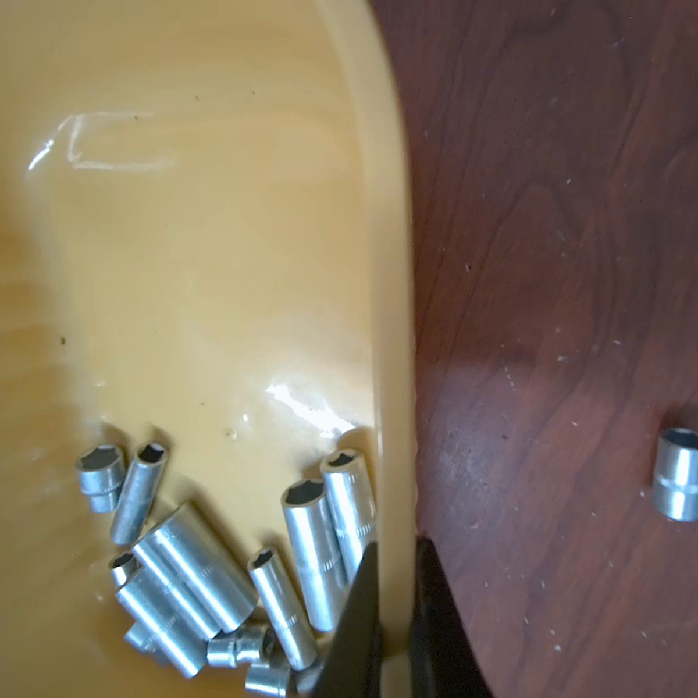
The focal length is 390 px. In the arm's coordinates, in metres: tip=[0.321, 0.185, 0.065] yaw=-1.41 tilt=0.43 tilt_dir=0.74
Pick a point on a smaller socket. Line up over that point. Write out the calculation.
Smaller socket: at (102, 463)
Spot straight below the gripper: (442, 473)
Offset right in the image ≈ -0.146 m
Offset up in the image ≈ -0.007 m (measured in the arm's xy plane; from this camera angle, the point appears above the landing spot)
Image right, in the arm's axes = (cos(yaw), sin(yaw)) = (cos(-1.41), sin(-1.41)) = (0.160, -0.987)
Image up, in the arm's axes = (-sin(yaw), cos(yaw)) = (0.987, 0.160)
Move = offset right × image right + offset up × image up = -0.146 × (0.160, -0.987) + (-0.007) × (0.987, 0.160) = (-0.030, 0.143) m
New position = tip + move = (0.321, 0.185) + (-0.030, 0.143) = (0.291, 0.328) m
Length of the move = √((-0.030)² + 0.143²) = 0.146 m
Lined up before the move (within 0.02 m)? 0.146 ≥ 0.02, so no
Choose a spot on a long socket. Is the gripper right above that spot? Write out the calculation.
Long socket: at (323, 577)
Spot straight below the gripper: (442, 473)
Offset right in the image ≈ -0.041 m
Offset up in the image ≈ -0.036 m
Image right, in the arm's axes = (cos(yaw), sin(yaw)) = (cos(-1.41), sin(-1.41)) = (0.160, -0.987)
Image up, in the arm's axes = (-sin(yaw), cos(yaw)) = (0.987, 0.160)
Move = offset right × image right + offset up × image up = -0.041 × (0.160, -0.987) + (-0.036) × (0.987, 0.160) = (-0.042, 0.035) m
New position = tip + move = (0.321, 0.185) + (-0.042, 0.035) = (0.279, 0.220) m
Length of the move = √((-0.042)² + 0.035²) = 0.055 m
Lined up (within 0.02 m)? 0.055 ≥ 0.02, so no
